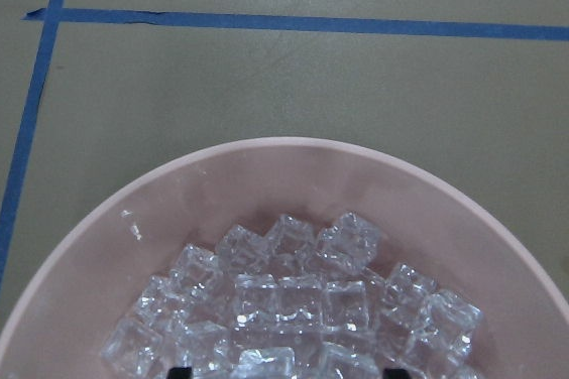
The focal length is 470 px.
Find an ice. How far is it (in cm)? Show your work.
Pixel: (130, 349)
Edge pixels: (110, 337), (153, 361)
Span in the image = √((153 − 110)² + (361 − 337)²) = 49 px
True span ≈ 2.2 cm
Depth = focal length × true span / span in the image = 470 × 2.2 / 49 = 21.1 cm
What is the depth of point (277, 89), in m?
0.287
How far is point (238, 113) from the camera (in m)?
0.282
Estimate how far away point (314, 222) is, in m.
0.222
